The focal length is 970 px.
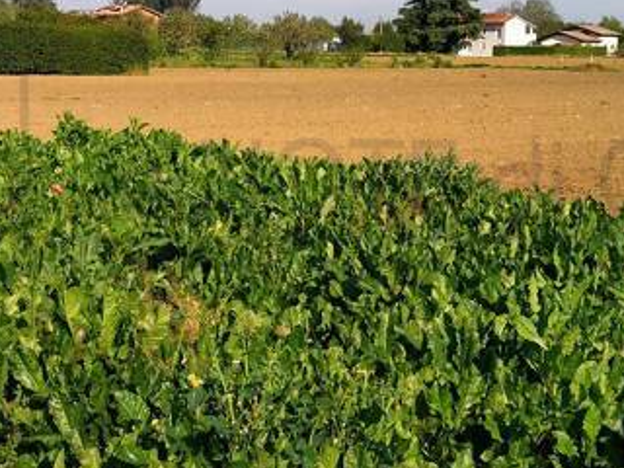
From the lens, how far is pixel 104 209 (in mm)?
5731

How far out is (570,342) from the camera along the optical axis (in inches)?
133

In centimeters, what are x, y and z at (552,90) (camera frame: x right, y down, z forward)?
(975, -586, 3947)

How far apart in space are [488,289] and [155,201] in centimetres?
263

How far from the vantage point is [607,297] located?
420cm

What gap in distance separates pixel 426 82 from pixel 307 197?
4014 cm

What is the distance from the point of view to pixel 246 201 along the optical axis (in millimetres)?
5731

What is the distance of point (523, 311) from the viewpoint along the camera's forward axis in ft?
12.8

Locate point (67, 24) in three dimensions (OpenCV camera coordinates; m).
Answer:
(-13.05, -11.15, 50.29)

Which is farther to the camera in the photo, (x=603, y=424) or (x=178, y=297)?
(x=178, y=297)

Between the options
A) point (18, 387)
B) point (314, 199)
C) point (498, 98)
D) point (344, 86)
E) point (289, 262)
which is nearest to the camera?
point (18, 387)

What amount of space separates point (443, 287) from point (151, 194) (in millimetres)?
2655

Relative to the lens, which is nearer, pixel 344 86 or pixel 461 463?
pixel 461 463

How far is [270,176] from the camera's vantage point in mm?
6419

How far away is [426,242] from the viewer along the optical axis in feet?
15.8

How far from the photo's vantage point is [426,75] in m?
53.2

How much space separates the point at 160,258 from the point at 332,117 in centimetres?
2023

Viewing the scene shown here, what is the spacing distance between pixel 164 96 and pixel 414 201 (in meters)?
28.9

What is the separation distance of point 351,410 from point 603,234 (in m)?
2.50

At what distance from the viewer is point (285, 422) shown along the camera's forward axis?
9.34 feet

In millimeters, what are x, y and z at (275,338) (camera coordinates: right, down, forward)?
(-146, 404, 3887)

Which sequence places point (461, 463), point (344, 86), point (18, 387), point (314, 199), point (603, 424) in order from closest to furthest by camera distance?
point (461, 463) < point (603, 424) < point (18, 387) < point (314, 199) < point (344, 86)

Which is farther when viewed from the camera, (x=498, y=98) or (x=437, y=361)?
(x=498, y=98)
